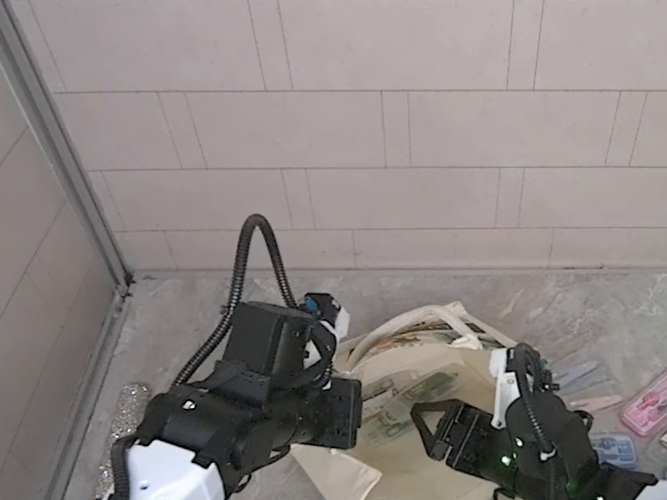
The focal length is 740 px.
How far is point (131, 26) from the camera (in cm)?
94.0
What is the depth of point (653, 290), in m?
1.190
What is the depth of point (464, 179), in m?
1.115
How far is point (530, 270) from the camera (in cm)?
122.8
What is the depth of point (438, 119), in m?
1.035
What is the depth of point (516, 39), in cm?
95.0
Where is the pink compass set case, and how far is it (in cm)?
(646, 417), 102.3 cm
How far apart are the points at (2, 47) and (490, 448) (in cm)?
77.3
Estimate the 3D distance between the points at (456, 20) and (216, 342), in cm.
55.3
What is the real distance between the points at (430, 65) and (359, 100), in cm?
11.1
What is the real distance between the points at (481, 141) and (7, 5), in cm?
61.9
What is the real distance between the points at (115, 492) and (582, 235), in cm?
88.1
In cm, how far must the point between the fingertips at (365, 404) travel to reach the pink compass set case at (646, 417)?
43.5
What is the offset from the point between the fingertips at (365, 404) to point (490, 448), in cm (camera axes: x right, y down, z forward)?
13.0, 3.8, -6.0
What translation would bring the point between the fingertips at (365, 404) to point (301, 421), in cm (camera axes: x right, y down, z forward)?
-4.2, 0.1, -14.3
